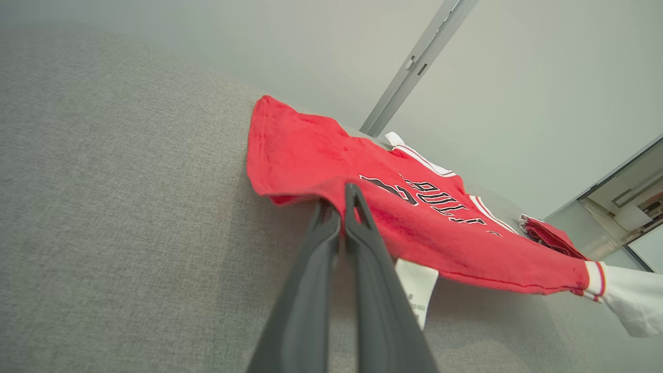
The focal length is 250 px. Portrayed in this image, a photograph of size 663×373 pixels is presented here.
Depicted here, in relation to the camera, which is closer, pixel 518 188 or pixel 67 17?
pixel 67 17

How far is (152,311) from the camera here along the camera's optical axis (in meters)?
0.146

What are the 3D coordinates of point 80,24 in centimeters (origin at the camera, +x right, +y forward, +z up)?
(-35.5, 33.4, 22.0)

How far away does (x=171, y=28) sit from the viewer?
59.1 cm

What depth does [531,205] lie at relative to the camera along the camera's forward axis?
3.709 ft

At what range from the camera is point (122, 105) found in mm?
237

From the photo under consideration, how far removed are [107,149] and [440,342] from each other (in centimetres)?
33.0

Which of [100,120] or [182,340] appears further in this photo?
[100,120]

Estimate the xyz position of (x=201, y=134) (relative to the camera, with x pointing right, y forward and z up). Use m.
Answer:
(-0.133, 0.257, 0.046)

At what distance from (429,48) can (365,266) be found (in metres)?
0.759

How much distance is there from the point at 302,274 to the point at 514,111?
996 millimetres

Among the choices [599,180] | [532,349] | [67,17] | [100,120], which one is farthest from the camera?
[599,180]

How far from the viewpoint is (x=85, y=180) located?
0.570 ft

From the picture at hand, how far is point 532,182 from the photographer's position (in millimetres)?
1035

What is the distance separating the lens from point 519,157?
37.09 inches

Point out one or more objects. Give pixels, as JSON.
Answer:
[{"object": "garment", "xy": [310, 149]}]

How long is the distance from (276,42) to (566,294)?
2.629 feet

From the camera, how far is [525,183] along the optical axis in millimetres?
1032
